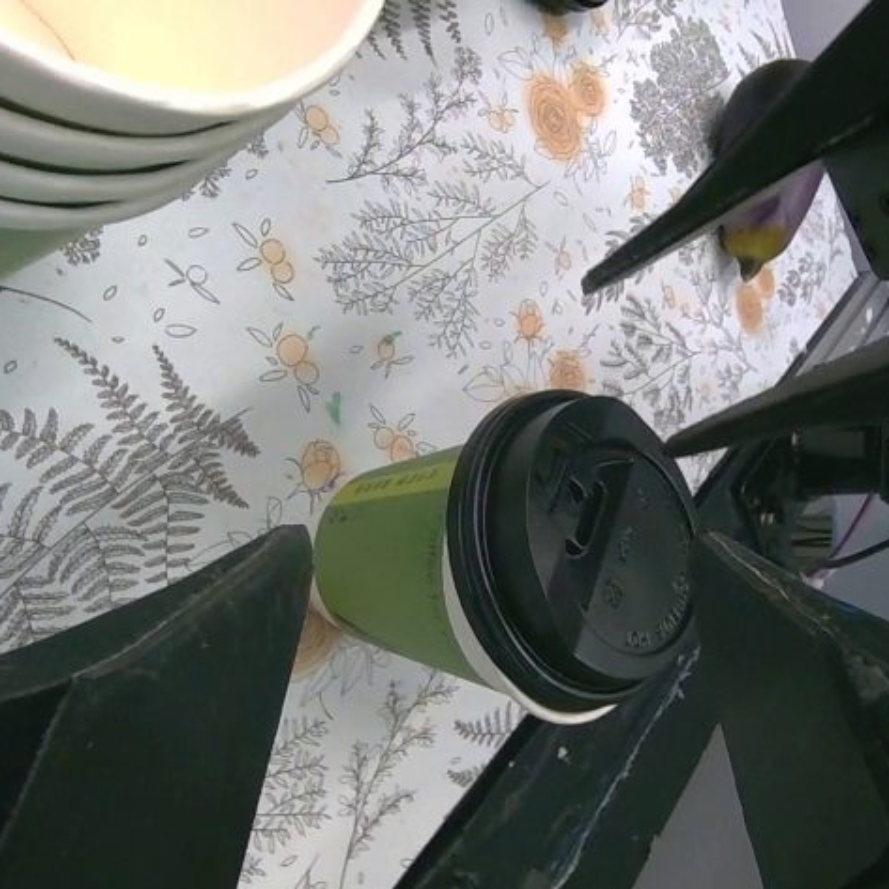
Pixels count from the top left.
the takeout coffee cup at pixel column 514, row 559 span across	4.3 inches.
depth reading for the takeout coffee cup at pixel column 514, row 559	7.0 inches.
the black lid at pixel column 577, row 502 depth	7.6 inches.
